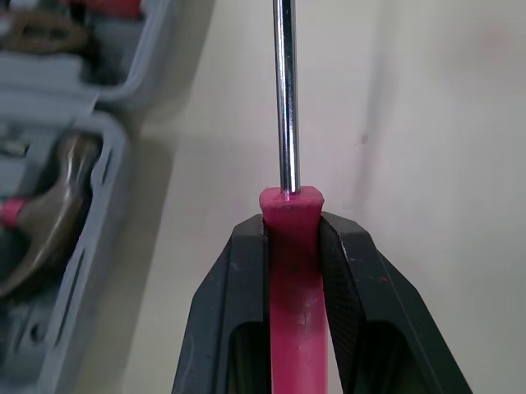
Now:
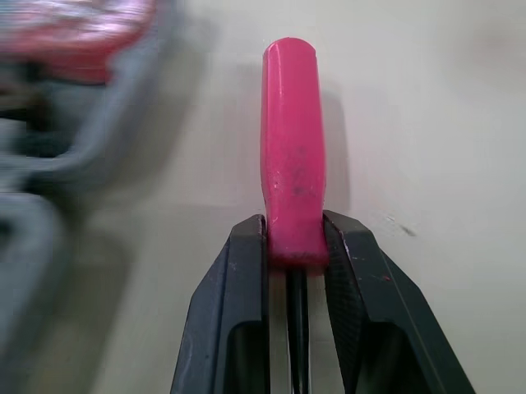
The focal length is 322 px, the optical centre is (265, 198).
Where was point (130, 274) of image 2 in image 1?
[172, 165]
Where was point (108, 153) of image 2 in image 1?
[147, 79]
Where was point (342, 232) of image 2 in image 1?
on the gripper
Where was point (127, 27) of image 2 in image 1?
out of view
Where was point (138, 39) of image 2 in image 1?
out of view
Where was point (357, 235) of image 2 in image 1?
on the gripper
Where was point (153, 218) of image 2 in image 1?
[183, 127]
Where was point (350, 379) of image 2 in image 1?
on the gripper
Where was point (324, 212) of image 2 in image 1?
on the gripper
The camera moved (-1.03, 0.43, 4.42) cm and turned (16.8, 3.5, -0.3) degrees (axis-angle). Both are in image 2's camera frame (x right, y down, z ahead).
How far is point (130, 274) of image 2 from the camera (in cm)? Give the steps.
In image 1: (172, 165)
Lens distortion: small
Without the rotation = (172, 165) rotated by (-16.8, -3.5, 0.3) degrees = (149, 260)
Disparity in x = 149 - 130 = 19 px
Pixels from centre = 149 - 265 = -116 px
Depth = (focal length × move right - pixels from centre × move ahead) / disparity = (322 × (-1.03) - (-116) × 4.42) / 19 = (-331.66 - (-512.72)) / 19 = 181.06 / 19 = 9.5 cm
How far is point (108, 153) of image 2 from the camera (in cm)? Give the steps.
In image 1: (147, 79)
Lens distortion: small
Without the rotation = (147, 79) rotated by (-16.8, -3.5, 0.3) degrees = (133, 176)
Disparity in x = 133 - 108 = 25 px
Pixels from centre = 133 - 265 = -132 px
Depth = (focal length × move right - pixels from centre × move ahead) / disparity = (322 × (-1.03) - (-132) × 4.42) / 25 = (-331.66 - (-583.44)) / 25 = 251.78 / 25 = 10.1 cm
